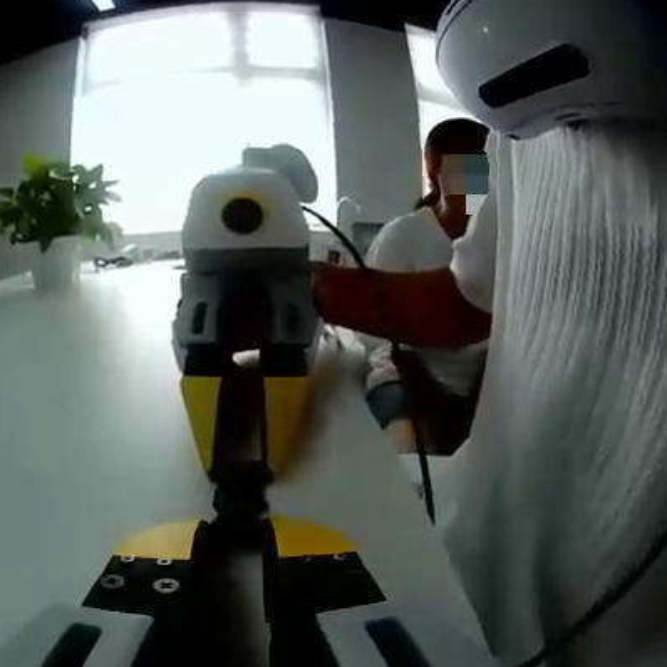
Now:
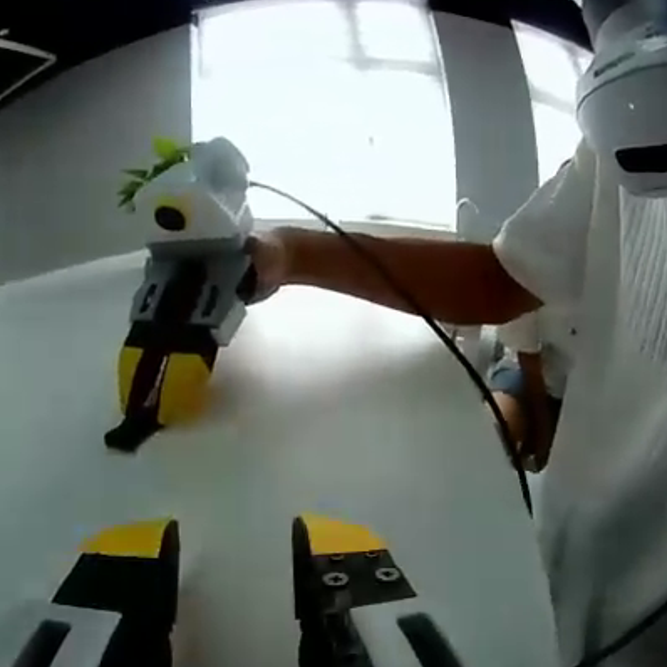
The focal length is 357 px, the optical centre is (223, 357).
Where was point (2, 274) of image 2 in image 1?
out of view
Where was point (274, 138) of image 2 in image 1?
[152, 153]
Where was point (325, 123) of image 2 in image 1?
[204, 135]
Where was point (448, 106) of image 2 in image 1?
[330, 111]
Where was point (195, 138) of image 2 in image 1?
[74, 157]
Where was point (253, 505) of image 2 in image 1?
[71, 539]
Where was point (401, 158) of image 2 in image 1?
hidden
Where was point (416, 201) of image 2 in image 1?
hidden
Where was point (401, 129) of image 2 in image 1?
[281, 137]
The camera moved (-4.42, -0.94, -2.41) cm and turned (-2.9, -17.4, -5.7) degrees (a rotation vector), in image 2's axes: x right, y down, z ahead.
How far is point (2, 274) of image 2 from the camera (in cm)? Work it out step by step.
In image 1: out of view, so can't triangulate
Depth ≈ 301.8 cm
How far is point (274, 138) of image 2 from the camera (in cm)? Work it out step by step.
In image 1: (152, 153)
Lens distortion: too large to triangulate
Depth ≈ 201.8 cm
